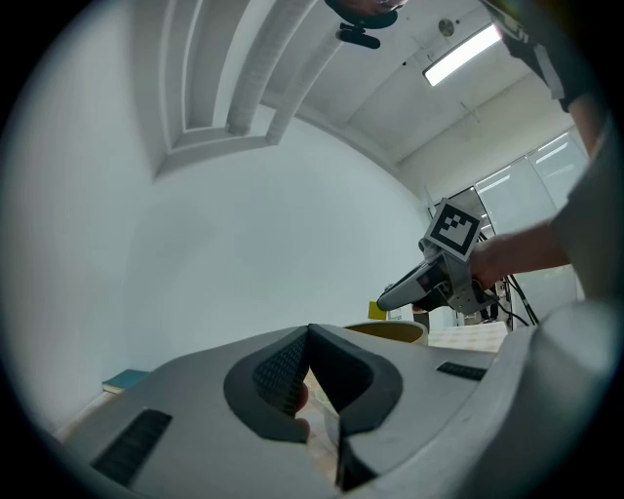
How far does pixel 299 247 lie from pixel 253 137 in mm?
712

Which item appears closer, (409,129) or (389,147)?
(409,129)

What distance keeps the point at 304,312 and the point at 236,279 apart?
29.3 centimetres

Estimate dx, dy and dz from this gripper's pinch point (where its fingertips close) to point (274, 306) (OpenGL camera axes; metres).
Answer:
(-0.150, -0.158, -0.404)

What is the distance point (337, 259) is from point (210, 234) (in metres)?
0.581

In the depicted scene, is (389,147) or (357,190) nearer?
(357,190)

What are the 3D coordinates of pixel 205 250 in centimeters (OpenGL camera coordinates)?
(-37.4, -0.5, -44.5)

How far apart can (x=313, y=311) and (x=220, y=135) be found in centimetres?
100.8

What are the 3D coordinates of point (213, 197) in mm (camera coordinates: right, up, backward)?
(-402, 211, -508)

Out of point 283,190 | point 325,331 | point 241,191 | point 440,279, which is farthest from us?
point 283,190

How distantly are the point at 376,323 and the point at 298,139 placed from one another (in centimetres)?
117.0

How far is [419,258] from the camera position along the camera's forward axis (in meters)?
1.369

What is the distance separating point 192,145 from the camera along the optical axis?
1.651ft

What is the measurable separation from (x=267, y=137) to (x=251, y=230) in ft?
2.029

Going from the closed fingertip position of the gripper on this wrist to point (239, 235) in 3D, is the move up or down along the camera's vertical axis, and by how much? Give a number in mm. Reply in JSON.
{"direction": "up", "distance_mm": 108}

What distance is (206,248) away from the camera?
1.473 ft

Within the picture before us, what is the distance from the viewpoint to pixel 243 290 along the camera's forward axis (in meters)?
0.475

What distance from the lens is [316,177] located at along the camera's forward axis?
865mm

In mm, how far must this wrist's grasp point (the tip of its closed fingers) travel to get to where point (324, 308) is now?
550

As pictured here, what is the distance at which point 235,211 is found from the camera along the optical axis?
544 millimetres

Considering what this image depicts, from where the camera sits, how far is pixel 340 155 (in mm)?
1144

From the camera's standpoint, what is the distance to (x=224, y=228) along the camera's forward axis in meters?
0.502

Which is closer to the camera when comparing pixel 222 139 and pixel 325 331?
pixel 325 331

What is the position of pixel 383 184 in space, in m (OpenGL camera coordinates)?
(0.773, 0.710, -1.435)

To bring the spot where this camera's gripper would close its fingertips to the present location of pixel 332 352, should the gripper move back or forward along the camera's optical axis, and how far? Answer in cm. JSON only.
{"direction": "back", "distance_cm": 3.5}

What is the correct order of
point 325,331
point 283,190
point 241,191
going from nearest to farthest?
point 325,331, point 241,191, point 283,190

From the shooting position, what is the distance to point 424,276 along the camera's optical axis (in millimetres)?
182
